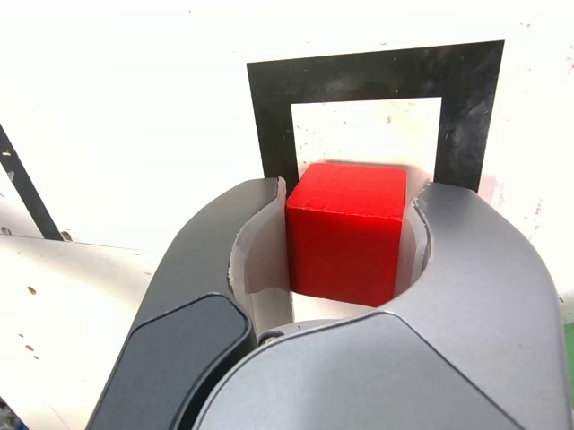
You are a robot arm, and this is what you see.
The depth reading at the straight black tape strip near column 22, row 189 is 242 mm.
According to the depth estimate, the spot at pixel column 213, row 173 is 186 mm from the camera.
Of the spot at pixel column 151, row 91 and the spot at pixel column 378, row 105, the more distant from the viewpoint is the spot at pixel column 151, row 91.
